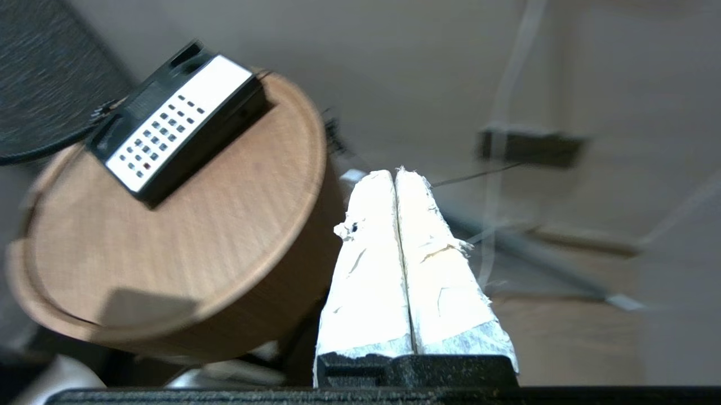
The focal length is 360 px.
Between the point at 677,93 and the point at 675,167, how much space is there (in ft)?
0.561

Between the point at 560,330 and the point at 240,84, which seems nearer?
the point at 240,84

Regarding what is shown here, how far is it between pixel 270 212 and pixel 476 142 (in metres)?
0.433

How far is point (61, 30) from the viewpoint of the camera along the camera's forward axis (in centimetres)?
62.0

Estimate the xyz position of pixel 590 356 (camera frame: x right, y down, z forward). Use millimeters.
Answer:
(498, 330, 778)

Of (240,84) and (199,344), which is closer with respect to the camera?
(199,344)

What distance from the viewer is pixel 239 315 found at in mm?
386

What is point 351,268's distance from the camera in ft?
0.265

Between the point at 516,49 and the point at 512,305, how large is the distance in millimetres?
602

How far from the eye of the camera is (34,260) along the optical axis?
432 mm

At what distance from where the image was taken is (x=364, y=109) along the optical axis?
0.679 meters

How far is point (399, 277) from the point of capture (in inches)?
3.10

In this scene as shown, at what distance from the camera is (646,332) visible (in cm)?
76.4

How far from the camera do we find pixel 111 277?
0.404m

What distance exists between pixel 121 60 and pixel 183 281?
58.5cm

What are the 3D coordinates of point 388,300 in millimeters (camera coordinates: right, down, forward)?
(6, 19, 72)

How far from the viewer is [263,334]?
1.462 ft

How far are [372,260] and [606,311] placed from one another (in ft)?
3.100

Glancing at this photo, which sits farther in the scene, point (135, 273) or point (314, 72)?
point (314, 72)

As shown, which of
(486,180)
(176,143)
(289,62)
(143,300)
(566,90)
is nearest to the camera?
(143,300)

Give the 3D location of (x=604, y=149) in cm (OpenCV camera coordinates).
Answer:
(41.3, -9.4, 61.0)

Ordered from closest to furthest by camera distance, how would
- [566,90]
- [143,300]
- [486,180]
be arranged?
[143,300] < [566,90] < [486,180]

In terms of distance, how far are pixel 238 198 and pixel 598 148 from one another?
584mm
